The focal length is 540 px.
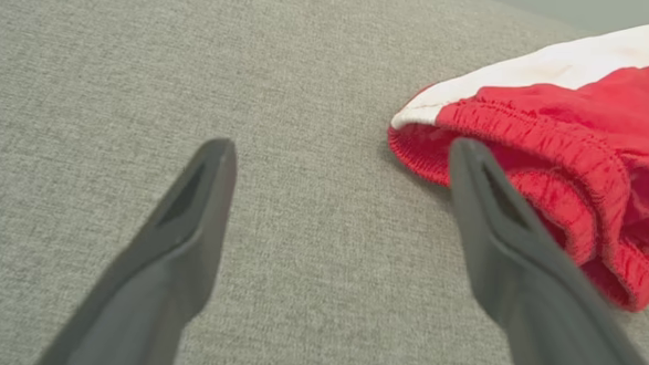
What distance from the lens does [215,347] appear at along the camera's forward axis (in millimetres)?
175

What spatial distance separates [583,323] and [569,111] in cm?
18.4

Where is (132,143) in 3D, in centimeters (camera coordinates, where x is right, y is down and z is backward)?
(-7.6, -1.6, -21.3)

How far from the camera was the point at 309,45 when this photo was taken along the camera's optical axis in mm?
290

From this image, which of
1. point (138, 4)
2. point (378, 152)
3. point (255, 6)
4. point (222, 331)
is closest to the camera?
point (222, 331)

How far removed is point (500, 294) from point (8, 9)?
0.258 m

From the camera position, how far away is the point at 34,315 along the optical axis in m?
0.165

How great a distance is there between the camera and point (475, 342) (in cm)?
20.0

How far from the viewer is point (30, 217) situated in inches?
7.21

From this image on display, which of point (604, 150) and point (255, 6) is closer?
point (604, 150)

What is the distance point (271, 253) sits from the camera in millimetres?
199

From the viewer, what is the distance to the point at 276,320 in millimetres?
185

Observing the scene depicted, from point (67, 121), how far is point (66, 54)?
1.66 inches

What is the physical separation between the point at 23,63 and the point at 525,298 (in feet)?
0.741

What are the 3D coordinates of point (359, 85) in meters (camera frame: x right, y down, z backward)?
(0.019, -0.051, -0.277)

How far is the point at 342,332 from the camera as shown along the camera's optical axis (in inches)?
7.45

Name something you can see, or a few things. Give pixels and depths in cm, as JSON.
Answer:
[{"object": "shorts", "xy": [637, 134], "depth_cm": 22.4}]
